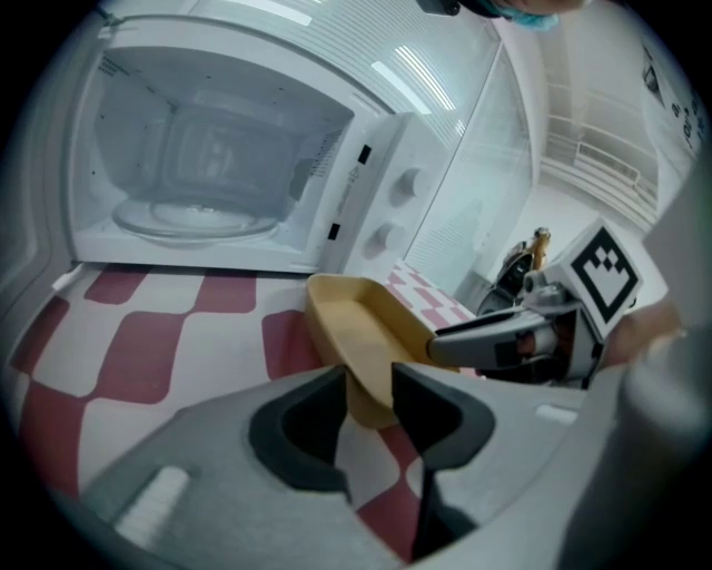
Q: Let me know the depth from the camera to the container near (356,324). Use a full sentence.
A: The depth of the container near (356,324) is 20.4 cm.
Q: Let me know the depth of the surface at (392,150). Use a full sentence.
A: The depth of the surface at (392,150) is 15.7 cm.
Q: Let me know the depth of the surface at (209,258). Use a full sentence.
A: The depth of the surface at (209,258) is 14.7 cm.
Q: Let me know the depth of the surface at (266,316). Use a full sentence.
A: The depth of the surface at (266,316) is 16.1 cm.
